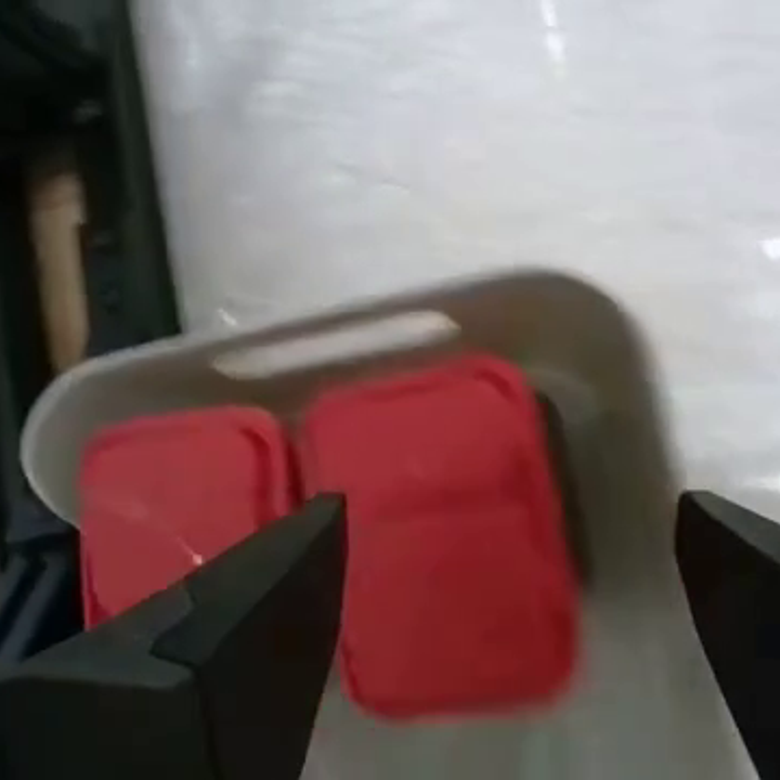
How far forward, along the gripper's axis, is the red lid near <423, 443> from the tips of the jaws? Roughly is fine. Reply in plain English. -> The along-axis distance from the fingertips to the red lid near <423, 443> works out to 3 centimetres.
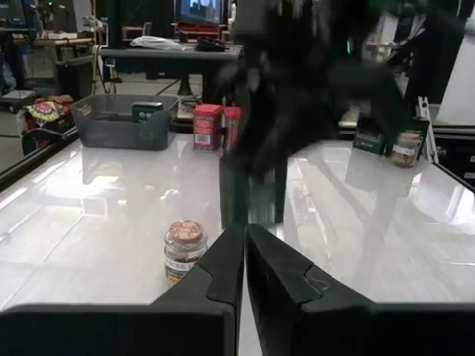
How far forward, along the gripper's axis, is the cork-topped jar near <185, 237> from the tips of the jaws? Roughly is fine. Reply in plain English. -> The along-axis distance from the fingertips to the cork-topped jar near <185, 237> works out to 15 centimetres.
